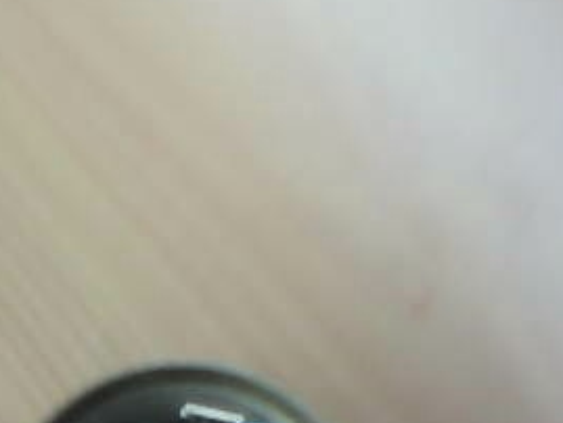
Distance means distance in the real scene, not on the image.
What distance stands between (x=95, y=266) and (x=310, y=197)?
0.172ft

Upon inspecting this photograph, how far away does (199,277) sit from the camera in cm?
21.7

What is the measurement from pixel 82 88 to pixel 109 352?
0.06m

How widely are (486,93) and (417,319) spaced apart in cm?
5.7

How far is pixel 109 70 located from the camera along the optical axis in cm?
22.3

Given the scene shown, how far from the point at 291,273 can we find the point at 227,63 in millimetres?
52

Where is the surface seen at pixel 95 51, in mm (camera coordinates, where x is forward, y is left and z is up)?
(224, 45, 38)

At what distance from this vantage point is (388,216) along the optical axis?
224 millimetres

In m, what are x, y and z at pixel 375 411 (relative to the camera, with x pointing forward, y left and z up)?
(0.216, -0.021, -0.044)

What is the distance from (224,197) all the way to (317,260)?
0.084 feet

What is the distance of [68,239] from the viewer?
21.5 centimetres

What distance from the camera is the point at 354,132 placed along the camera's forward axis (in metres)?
0.23

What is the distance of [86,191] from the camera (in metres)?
0.22

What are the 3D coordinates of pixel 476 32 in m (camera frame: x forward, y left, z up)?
(0.234, -0.047, 0.043)

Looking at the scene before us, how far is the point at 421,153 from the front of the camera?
227 millimetres

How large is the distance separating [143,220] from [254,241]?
1.02 inches

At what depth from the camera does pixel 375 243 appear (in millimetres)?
222

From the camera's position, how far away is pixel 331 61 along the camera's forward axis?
0.751ft
